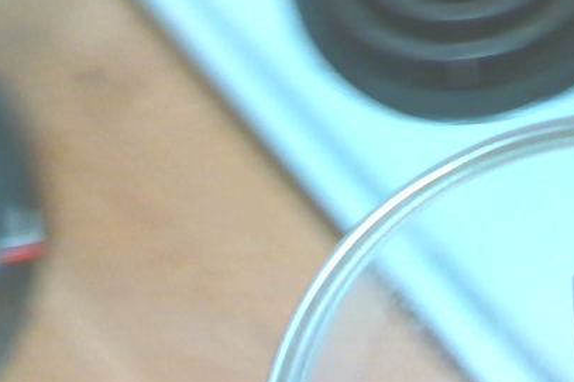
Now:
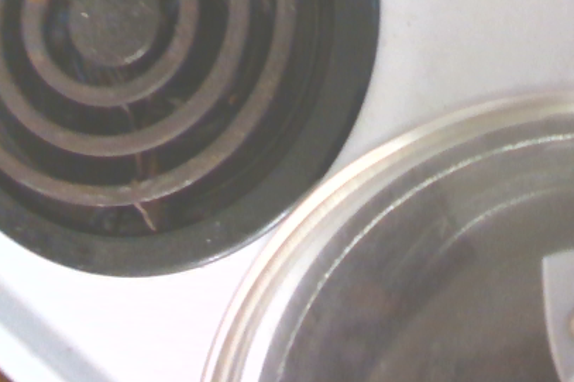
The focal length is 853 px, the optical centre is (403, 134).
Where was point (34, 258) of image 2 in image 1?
[361, 99]
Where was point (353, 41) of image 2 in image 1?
out of view
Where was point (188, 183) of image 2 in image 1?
[513, 50]
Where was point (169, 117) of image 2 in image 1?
out of view
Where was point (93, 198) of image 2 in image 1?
[430, 51]
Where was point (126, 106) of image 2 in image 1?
out of view
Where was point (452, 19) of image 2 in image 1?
out of view
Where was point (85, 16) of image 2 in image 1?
out of view
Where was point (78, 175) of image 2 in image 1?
[417, 33]
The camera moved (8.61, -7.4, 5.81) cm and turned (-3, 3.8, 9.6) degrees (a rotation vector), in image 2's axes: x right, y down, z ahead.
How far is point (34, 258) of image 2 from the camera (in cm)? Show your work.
Match in image 1: (361, 99)
Lens distortion: small
Corrected for the turn = (361, 99) rotated by (3, -3.8, -9.6) degrees = (295, 66)
Parallax in x = 295 - 34 = 261 px
Pixels from centre = 295 - 403 = -108 px
Depth = (focal length * move right - pixels from centre * move ahead) / parallax = (853 * 8.61 - (-108) * 5.81) / 261 = (7344.33 - (-627.48)) / 261 = 7971.81 / 261 = 30.5 cm
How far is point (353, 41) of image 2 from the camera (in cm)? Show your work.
Match in image 1: out of view, so can't triangulate
Depth ~ 28.6 cm
